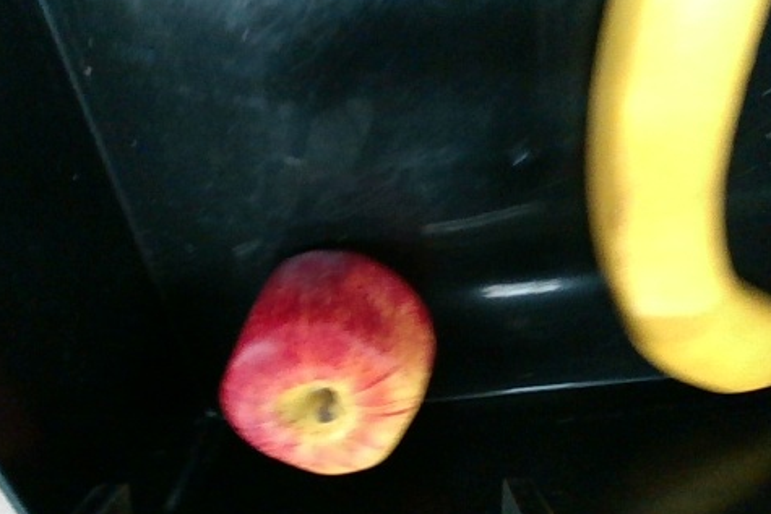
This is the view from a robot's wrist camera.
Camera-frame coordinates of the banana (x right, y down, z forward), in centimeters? [9.0, -3.4, 17.5]
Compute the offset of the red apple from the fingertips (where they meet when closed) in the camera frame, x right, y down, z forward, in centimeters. [0.1, -3.1, 2.4]
